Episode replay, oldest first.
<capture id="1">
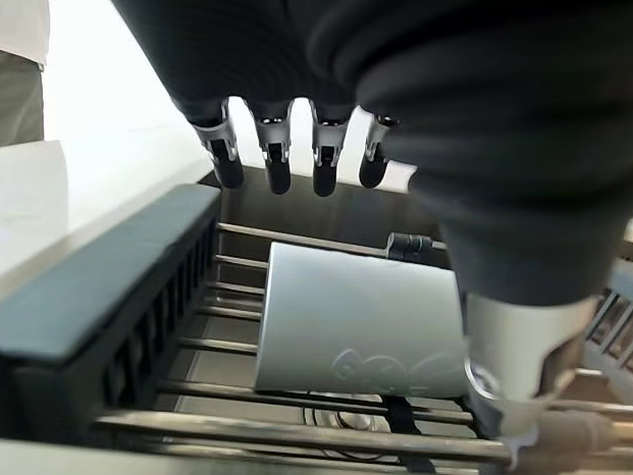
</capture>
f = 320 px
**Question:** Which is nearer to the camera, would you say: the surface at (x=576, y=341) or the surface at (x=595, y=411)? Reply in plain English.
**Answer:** From the camera's viewpoint, the closer of the surface at (x=576, y=341) and the surface at (x=595, y=411) is the surface at (x=576, y=341).

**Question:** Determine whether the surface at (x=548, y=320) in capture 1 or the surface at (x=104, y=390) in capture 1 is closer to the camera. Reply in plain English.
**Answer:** Checking the surface at (x=548, y=320) in capture 1 against the surface at (x=104, y=390) in capture 1, the one with less depth is the surface at (x=548, y=320) in capture 1.

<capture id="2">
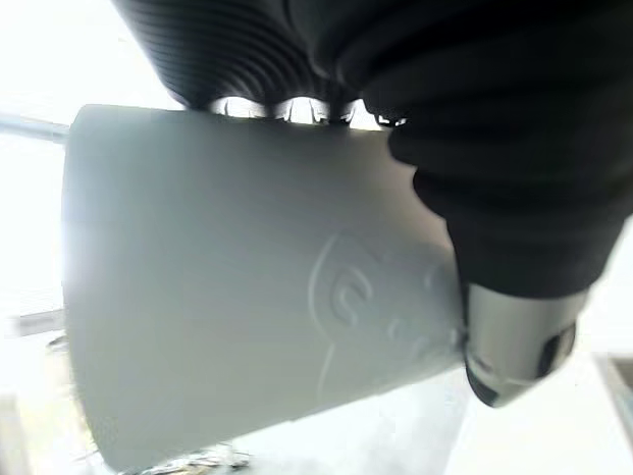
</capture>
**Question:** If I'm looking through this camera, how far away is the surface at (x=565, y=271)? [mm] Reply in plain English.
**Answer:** Looking through the camera, the surface at (x=565, y=271) is about 62 mm away.

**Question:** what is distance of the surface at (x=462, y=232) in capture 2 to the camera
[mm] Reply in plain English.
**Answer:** The surface at (x=462, y=232) in capture 2 lies at roughly 67 mm from the camera.

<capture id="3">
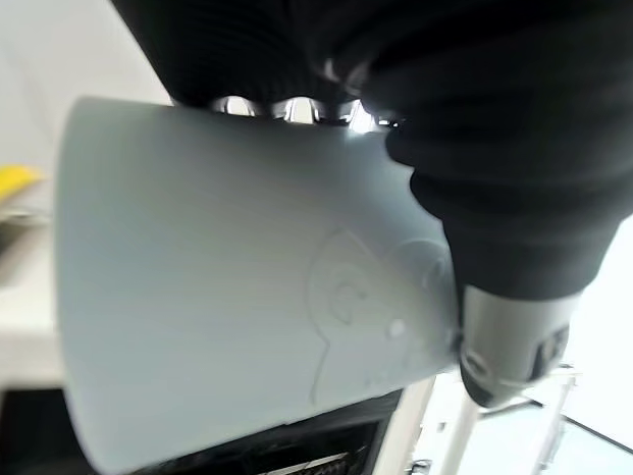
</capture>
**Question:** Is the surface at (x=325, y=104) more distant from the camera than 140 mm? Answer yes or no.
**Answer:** no

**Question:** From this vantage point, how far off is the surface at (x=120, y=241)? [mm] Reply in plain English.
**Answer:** Relative to the camera, the surface at (x=120, y=241) sits at a depth of 62 mm.

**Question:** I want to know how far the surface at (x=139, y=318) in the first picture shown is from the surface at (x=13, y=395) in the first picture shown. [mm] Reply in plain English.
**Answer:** In the real scene, the surface at (x=139, y=318) in the first picture shown and the surface at (x=13, y=395) in the first picture shown are separated by 38 mm, point to point.

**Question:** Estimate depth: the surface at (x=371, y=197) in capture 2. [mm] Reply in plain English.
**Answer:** In camera coordinates, the surface at (x=371, y=197) in capture 2 has a depth of 83 mm.

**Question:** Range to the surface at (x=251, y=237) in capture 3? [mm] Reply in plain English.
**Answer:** The surface at (x=251, y=237) in capture 3 appears at a camera distance of 71 mm.

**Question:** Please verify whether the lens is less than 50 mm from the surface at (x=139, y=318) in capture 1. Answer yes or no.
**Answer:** no

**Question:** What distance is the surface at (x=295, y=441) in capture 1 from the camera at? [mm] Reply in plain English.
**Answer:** From the lens, the surface at (x=295, y=441) in capture 1 is about 94 mm away.

